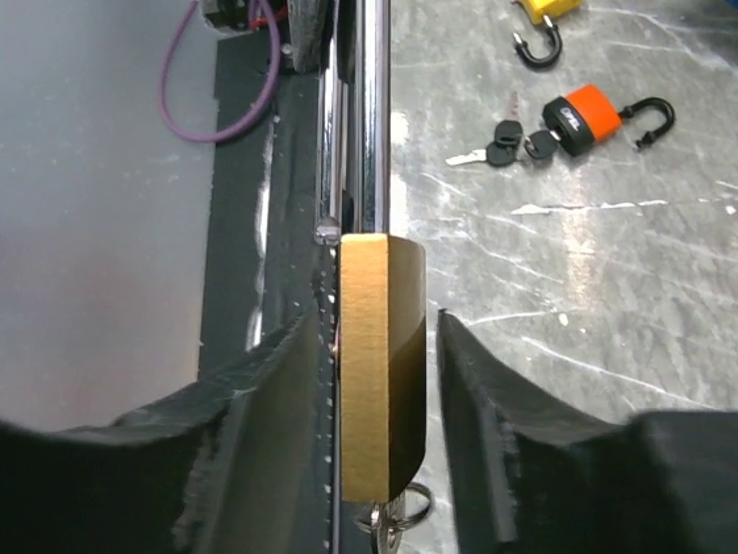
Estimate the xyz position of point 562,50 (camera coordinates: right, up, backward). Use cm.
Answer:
(15.9, 18.7, -41.2)

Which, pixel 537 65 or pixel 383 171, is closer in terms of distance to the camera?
pixel 383 171

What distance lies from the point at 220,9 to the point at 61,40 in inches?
7.61

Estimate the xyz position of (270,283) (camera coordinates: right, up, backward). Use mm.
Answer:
(-81, -5, -430)

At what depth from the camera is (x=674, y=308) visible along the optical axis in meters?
0.350

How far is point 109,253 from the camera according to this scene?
0.479 meters

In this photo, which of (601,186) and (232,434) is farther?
(601,186)

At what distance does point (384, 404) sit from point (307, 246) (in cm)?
35.2

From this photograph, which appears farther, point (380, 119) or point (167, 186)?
point (167, 186)

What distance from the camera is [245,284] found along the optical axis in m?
0.435

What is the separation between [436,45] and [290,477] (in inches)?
16.56

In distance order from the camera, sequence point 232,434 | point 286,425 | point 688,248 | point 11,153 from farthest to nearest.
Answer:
point 11,153
point 688,248
point 286,425
point 232,434

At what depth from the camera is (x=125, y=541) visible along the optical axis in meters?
0.054

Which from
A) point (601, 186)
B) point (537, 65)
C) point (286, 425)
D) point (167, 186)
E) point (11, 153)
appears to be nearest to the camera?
point (286, 425)

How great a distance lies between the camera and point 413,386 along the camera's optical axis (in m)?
0.100

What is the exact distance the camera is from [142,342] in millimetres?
449

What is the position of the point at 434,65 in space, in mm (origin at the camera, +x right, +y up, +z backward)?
(57, 184, -442)

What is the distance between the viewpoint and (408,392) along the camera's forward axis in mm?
97

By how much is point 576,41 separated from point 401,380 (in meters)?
0.418

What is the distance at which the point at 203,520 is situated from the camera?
0.065 metres

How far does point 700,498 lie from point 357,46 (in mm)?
96

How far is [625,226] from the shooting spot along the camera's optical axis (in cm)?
37.1

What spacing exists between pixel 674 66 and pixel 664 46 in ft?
0.063
